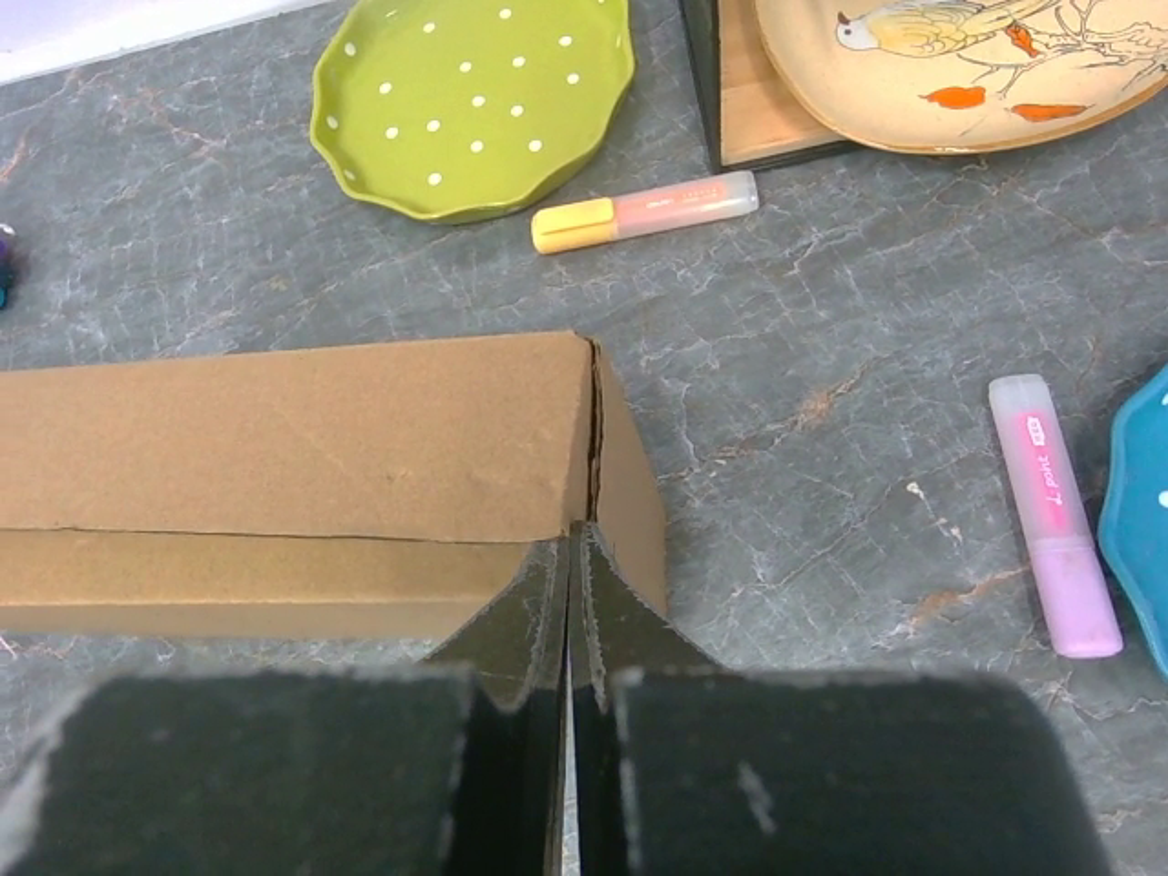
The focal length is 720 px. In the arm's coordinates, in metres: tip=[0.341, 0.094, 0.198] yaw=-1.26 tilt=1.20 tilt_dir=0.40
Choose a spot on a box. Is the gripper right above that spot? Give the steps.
Box: at (342, 491)
Where the gripper would land: (661, 613)
Offset right in the image: about -0.052 m
Offset up in the image: about 0.012 m
Image right, in the arm's axes = (cos(yaw), sin(yaw)) = (cos(-1.26), sin(-1.26)) = (0.306, -0.952)
Image up, in the arm's axes = (-sin(yaw), cos(yaw)) = (0.952, 0.306)
Move = offset right * image right + offset up * image up = -0.052 * (0.306, -0.952) + 0.012 * (0.952, 0.306) = (-0.004, 0.053) m
Target = tip + move = (0.341, 0.094) + (-0.004, 0.053) = (0.337, 0.147) m
Distance to move = sqrt((-0.004)^2 + 0.053^2) = 0.053 m
Lined up (within 0.02 m)? 0.053 >= 0.02, so no
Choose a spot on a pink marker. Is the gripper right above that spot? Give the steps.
Pink marker: at (1068, 573)
Where the gripper would land: (661, 613)
Offset right in the image: about 0.164 m
Offset up in the image: about 0.009 m
Image right, in the arm's axes = (cos(yaw), sin(yaw)) = (cos(-1.26), sin(-1.26)) = (0.306, -0.952)
Image up, in the arm's axes = (-sin(yaw), cos(yaw)) = (0.952, 0.306)
Move = offset right * image right + offset up * image up = 0.164 * (0.306, -0.952) + 0.009 * (0.952, 0.306) = (0.059, -0.153) m
Target = tip + move = (0.341, 0.094) + (0.059, -0.153) = (0.400, -0.059) m
Distance to move = sqrt(0.059^2 + (-0.153)^2) = 0.164 m
Lined up (within 0.02 m)? 0.164 >= 0.02, so no
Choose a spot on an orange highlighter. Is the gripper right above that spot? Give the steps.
Orange highlighter: at (573, 227)
Where the gripper would land: (661, 613)
Offset right in the image: about -0.034 m
Offset up in the image: about 0.194 m
Image right, in the arm's axes = (cos(yaw), sin(yaw)) = (cos(-1.26), sin(-1.26)) = (0.306, -0.952)
Image up, in the arm's axes = (-sin(yaw), cos(yaw)) = (0.952, 0.306)
Move = offset right * image right + offset up * image up = -0.034 * (0.306, -0.952) + 0.194 * (0.952, 0.306) = (0.174, 0.092) m
Target = tip + move = (0.341, 0.094) + (0.174, 0.092) = (0.515, 0.186) m
Distance to move = sqrt(0.174^2 + 0.092^2) = 0.197 m
Lined up (within 0.02 m)? 0.197 >= 0.02, so no
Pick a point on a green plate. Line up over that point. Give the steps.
Green plate: at (457, 108)
Where the gripper would land: (661, 613)
Offset right in the image: about -0.106 m
Offset up in the image: about 0.289 m
Image right, in the arm's axes = (cos(yaw), sin(yaw)) = (cos(-1.26), sin(-1.26)) = (0.306, -0.952)
Image up, in the arm's axes = (-sin(yaw), cos(yaw)) = (0.952, 0.306)
Move = offset right * image right + offset up * image up = -0.106 * (0.306, -0.952) + 0.289 * (0.952, 0.306) = (0.243, 0.189) m
Target = tip + move = (0.341, 0.094) + (0.243, 0.189) = (0.584, 0.283) m
Distance to move = sqrt(0.243^2 + 0.189^2) = 0.308 m
Lined up to begin with (within 0.02 m)? 0.308 >= 0.02, so no
